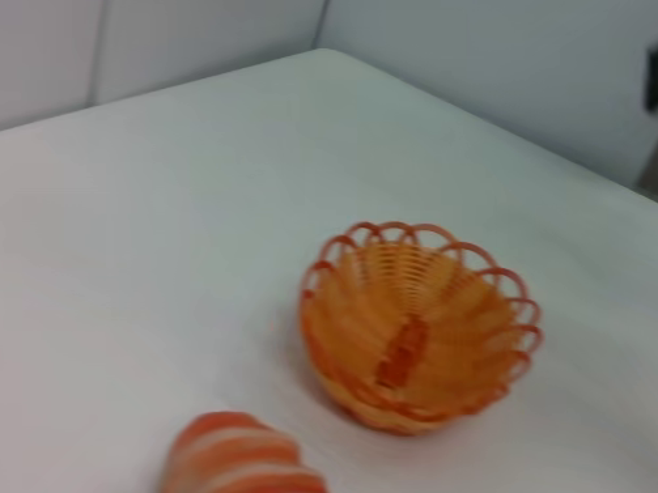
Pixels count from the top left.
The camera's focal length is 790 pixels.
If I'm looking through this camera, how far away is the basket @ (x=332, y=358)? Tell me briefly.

That's 395 mm.

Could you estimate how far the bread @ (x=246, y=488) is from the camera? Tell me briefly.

About 290 mm.

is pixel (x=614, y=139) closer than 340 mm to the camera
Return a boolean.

false

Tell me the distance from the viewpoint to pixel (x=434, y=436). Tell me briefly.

Depth: 413 mm.

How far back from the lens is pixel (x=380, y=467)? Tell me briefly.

382 mm, roughly.

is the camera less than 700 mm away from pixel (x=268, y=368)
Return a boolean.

true

